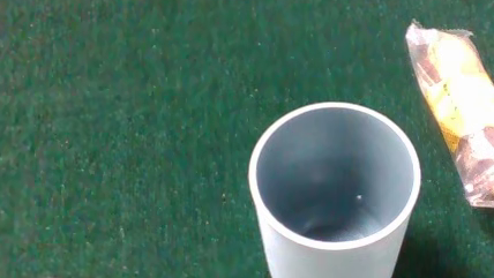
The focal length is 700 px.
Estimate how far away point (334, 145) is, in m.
0.336
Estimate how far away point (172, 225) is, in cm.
39.4
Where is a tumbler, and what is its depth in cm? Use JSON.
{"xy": [334, 208], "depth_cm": 38.2}
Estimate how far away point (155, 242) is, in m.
0.388
